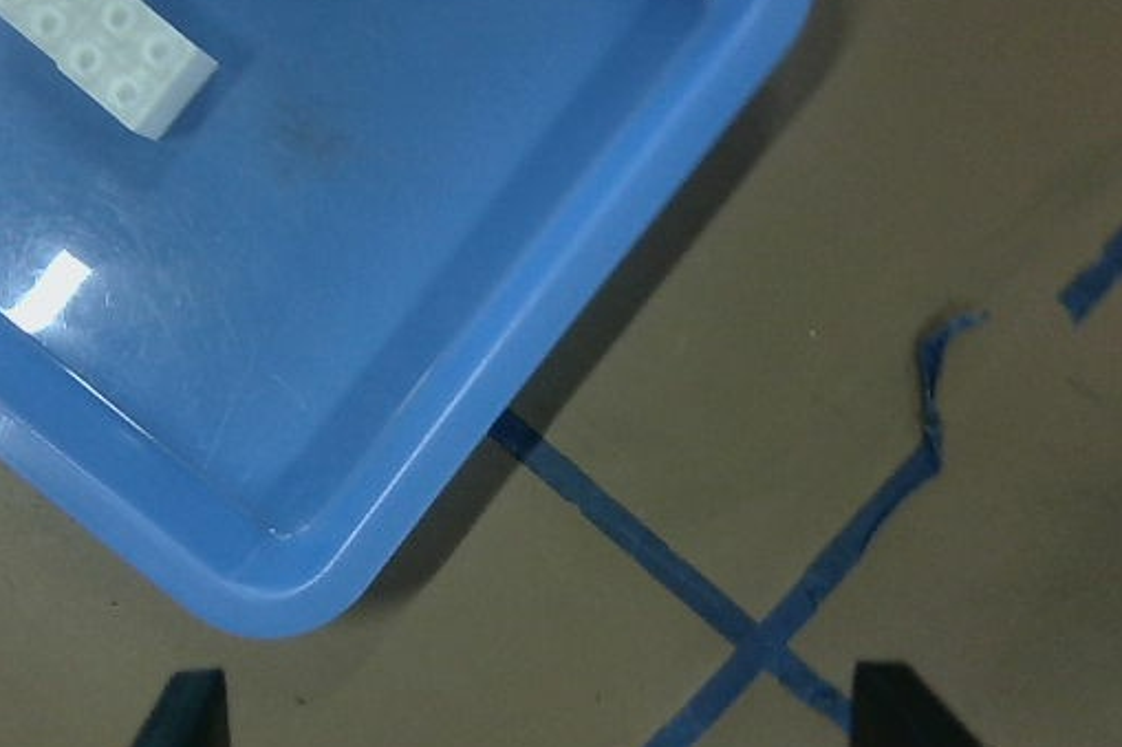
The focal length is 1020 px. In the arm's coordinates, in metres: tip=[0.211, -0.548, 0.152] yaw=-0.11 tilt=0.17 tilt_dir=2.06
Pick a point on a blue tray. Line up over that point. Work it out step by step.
Blue tray: at (490, 12)
Going straight down, the gripper lands at: (551, 534)
Error right in the picture ≈ -0.015 m
Error up in the picture ≈ 0.160 m
Picture right, in the arm's axes = (cos(yaw), sin(yaw)) = (cos(-0.11), sin(-0.11)) = (0.994, -0.110)
Picture up, in the arm's axes = (-sin(yaw), cos(yaw)) = (0.110, 0.994)
Move = error right · picture right + error up · picture up = -0.015 · (0.994, -0.110) + 0.160 · (0.110, 0.994) = (0.003, 0.161) m
Target = tip + move = (0.211, -0.548) + (0.003, 0.161) = (0.214, -0.387) m
Distance to move = √(0.003² + 0.161²) = 0.161 m
Lined up before moving (within 0.02 m)? 0.161 ≥ 0.02, so no
